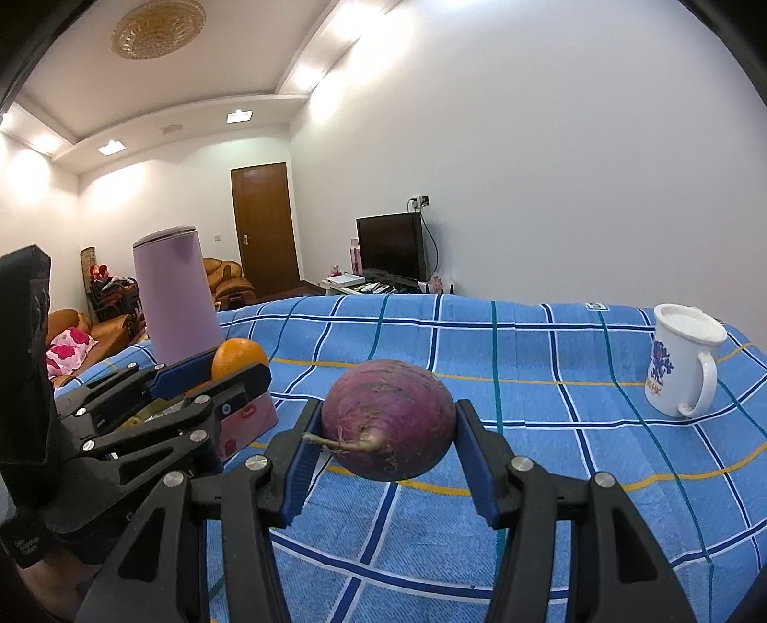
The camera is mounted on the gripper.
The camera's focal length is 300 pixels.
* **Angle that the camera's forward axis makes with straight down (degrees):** 72 deg
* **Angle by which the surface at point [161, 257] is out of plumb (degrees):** 2 deg
